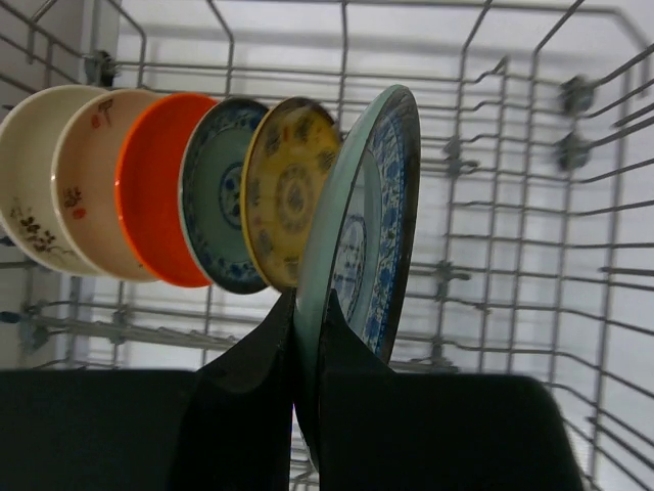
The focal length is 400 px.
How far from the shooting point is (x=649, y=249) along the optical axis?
0.393 meters

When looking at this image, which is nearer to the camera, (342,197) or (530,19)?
(342,197)

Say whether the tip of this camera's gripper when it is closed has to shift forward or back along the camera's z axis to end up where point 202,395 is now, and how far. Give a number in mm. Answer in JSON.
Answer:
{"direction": "back", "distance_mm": 112}

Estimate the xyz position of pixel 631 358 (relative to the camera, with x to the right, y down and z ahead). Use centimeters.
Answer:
(30.0, 10.8, 39.2)

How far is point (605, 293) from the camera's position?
38.7 cm

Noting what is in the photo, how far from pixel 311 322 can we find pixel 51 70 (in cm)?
38.5

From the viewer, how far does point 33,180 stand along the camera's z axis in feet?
0.943

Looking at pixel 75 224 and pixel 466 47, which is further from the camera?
pixel 466 47

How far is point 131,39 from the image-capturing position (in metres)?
0.404

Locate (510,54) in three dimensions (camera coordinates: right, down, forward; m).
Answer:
(0.183, -0.194, 0.397)

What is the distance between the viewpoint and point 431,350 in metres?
0.389

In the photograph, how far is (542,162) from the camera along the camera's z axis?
15.48 inches

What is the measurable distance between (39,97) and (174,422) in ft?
1.091

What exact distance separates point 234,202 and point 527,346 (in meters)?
0.313

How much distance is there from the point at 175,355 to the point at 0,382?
0.395 metres

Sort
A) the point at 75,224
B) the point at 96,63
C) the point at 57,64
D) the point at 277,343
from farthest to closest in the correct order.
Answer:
the point at 96,63
the point at 57,64
the point at 75,224
the point at 277,343

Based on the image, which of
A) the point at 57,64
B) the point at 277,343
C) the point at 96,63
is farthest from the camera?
the point at 96,63

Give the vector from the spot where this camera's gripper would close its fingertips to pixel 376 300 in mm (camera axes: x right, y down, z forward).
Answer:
(33, 11, 68)

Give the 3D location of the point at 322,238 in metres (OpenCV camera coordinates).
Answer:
(-0.001, -0.003, 0.110)

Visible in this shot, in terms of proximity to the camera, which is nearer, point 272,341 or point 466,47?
point 272,341

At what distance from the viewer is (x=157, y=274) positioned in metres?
0.285

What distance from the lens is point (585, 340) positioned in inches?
15.50

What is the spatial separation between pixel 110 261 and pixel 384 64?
309 millimetres

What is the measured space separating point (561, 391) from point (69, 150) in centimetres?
47.1

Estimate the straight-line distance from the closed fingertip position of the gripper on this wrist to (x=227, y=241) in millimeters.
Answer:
176

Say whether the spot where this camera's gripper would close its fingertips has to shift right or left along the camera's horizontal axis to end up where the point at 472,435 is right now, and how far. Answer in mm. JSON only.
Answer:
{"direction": "right", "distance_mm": 17}

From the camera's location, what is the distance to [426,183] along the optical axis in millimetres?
396
